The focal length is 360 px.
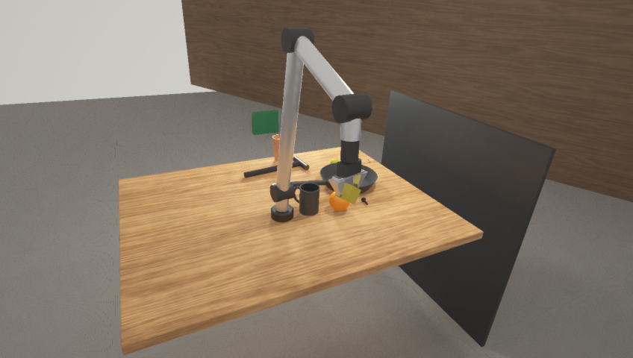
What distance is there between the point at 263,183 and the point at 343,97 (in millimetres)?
799

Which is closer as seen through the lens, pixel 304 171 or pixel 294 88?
pixel 294 88

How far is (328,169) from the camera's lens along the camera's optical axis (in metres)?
1.57

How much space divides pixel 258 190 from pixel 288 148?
391mm

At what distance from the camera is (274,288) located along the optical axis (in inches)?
37.61

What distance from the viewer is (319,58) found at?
0.86 metres

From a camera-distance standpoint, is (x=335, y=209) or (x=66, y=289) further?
(x=66, y=289)

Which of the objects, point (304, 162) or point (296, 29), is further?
point (304, 162)

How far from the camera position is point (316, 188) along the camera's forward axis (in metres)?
1.30

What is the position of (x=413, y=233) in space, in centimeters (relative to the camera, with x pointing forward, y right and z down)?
(120.8, 32.6, 18.4)

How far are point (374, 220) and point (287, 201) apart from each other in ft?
1.03

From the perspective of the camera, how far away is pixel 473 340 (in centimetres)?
165.4

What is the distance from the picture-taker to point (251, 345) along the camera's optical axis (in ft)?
5.18

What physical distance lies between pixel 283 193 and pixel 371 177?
0.49m

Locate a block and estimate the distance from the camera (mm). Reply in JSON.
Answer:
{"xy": [349, 193], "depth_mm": 845}

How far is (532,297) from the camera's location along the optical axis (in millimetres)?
1919

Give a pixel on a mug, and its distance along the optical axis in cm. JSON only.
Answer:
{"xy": [308, 198], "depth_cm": 124.8}

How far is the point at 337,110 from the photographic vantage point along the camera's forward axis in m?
0.79

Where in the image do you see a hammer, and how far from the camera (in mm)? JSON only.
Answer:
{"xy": [273, 168], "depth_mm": 1573}

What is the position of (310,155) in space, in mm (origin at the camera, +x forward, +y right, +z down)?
(1775, -28, -116)
